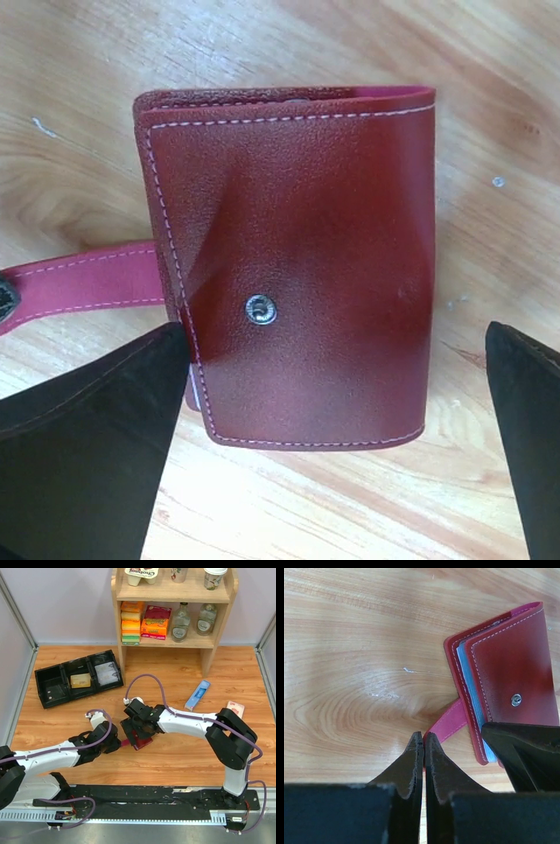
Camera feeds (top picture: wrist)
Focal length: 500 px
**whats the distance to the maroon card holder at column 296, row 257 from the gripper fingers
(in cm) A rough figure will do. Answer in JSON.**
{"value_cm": 3}

